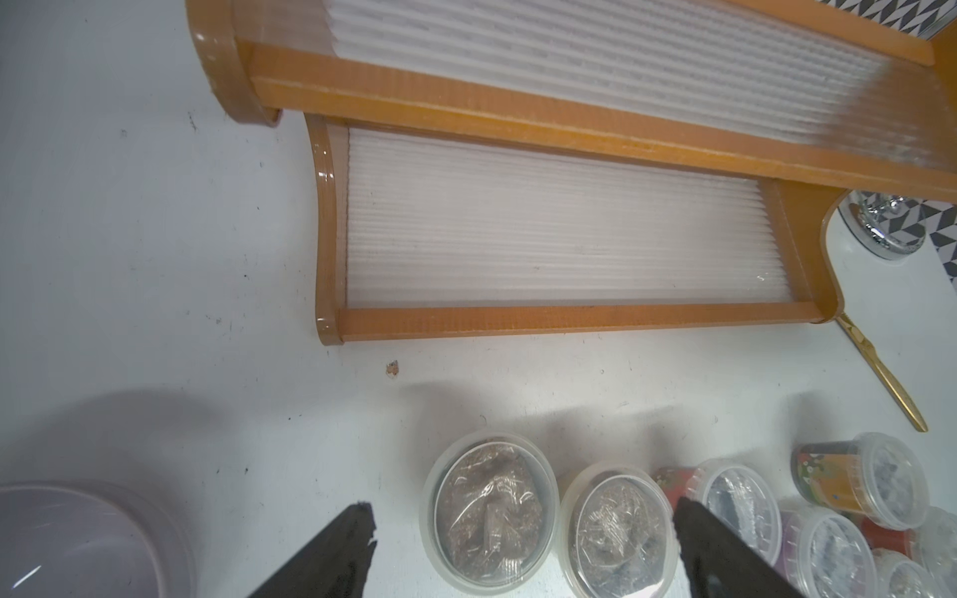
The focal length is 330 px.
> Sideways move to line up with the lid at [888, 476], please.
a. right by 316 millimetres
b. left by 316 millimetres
a
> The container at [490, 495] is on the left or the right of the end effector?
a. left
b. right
a
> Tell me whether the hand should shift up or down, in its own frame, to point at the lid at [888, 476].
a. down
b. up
a
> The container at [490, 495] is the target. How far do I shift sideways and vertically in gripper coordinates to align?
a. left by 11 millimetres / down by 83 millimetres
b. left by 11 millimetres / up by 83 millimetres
a
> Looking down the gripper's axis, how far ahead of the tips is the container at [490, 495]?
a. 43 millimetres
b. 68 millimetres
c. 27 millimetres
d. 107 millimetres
b
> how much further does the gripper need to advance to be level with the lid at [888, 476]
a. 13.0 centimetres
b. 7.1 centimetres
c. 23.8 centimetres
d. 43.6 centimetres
a
